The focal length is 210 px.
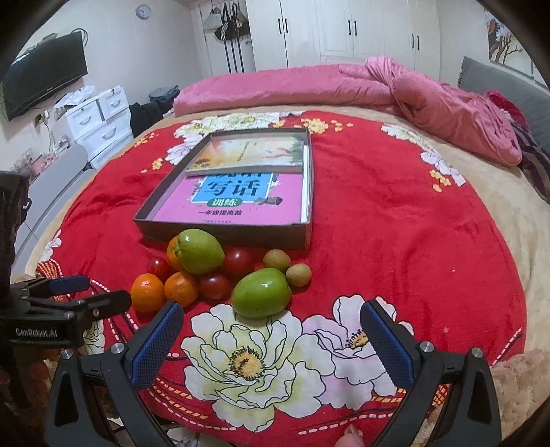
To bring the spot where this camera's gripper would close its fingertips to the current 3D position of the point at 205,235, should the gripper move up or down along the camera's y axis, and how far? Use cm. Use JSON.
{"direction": "up", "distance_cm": 4.2}

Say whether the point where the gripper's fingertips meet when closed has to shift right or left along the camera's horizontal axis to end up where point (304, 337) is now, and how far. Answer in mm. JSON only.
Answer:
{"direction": "right", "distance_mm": 25}

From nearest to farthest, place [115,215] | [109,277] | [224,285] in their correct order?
[224,285] → [109,277] → [115,215]

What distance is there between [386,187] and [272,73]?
2.652ft

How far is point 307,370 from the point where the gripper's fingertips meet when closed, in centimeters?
7.3

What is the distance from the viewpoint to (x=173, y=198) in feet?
1.007

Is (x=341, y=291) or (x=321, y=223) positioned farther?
(x=321, y=223)

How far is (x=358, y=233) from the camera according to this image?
0.224m

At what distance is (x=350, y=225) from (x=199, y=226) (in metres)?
0.170

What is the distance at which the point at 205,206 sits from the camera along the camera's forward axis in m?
0.283

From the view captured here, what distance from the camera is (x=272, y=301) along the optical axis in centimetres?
17.0

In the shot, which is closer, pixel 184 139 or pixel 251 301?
pixel 251 301

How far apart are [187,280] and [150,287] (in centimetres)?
4.1

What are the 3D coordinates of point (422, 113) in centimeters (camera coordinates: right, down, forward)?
(45.9, -38.9, 43.7)

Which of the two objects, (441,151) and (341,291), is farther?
(441,151)

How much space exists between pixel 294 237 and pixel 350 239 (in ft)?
0.208

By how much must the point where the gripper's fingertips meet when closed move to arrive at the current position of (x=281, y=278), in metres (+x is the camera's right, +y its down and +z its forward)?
(0.006, -0.004, 0.049)

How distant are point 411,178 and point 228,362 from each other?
0.359 metres

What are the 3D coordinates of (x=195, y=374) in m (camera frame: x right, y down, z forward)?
(-0.069, 0.119, 0.150)

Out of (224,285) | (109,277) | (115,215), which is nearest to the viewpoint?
(224,285)

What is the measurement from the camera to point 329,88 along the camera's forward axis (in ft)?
1.984

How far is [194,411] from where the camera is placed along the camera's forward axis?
0.435 ft

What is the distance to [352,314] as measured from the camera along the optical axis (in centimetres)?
16.3

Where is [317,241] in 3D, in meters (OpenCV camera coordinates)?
(0.048, 0.001, 0.226)

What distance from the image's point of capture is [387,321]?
82 mm

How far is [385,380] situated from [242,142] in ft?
1.503

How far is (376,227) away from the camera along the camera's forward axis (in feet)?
0.752
